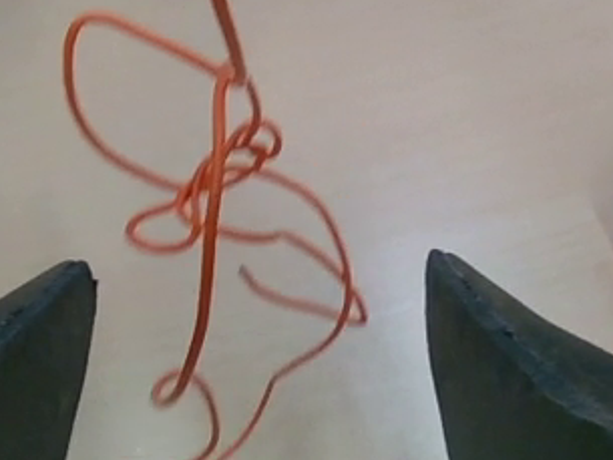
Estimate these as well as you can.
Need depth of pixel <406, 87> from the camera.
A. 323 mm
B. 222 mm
A. 323 mm
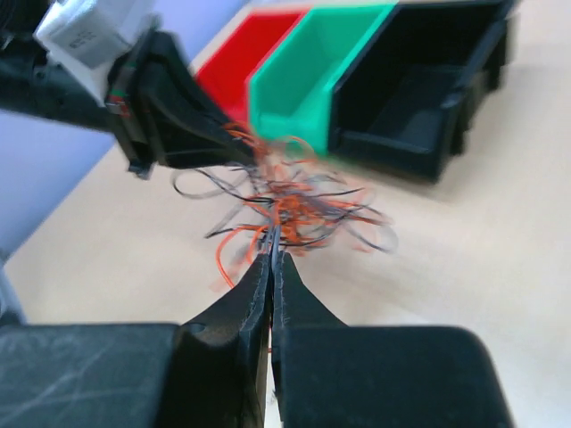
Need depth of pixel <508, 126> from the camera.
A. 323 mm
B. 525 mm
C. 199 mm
A. 323 mm
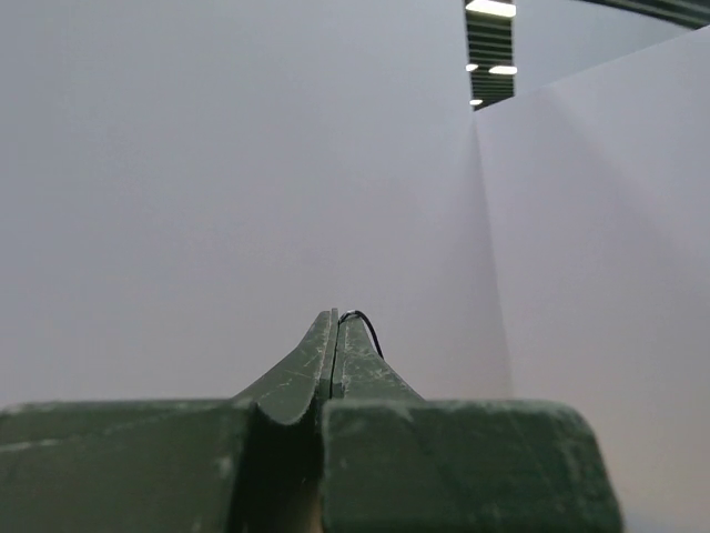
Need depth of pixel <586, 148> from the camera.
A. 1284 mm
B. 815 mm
B. 815 mm
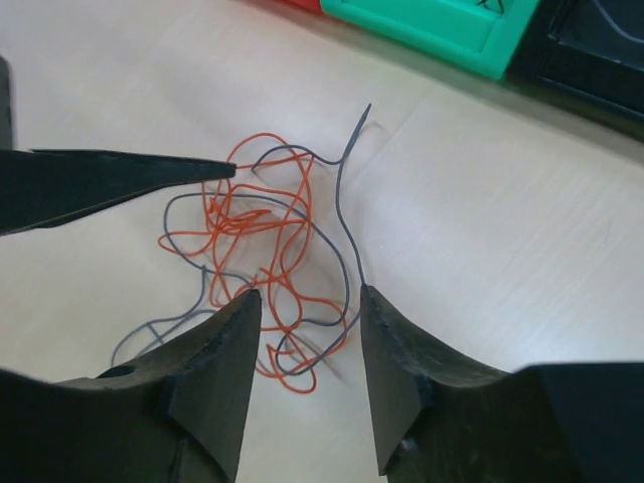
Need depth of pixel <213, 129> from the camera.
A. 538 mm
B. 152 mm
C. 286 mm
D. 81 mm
C. 286 mm
